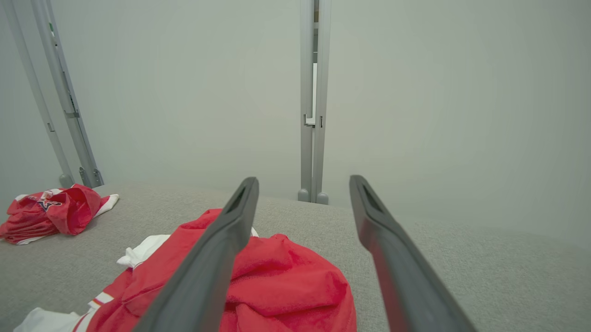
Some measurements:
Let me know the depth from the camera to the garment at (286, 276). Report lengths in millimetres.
Around 252 millimetres
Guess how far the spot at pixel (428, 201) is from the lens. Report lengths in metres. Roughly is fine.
Around 0.70 metres
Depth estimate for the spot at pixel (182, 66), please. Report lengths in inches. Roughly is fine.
Around 30 inches
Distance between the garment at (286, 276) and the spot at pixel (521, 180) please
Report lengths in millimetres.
Around 747 millimetres
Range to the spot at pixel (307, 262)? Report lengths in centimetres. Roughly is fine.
Around 28 centimetres
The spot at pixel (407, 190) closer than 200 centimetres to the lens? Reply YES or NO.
YES
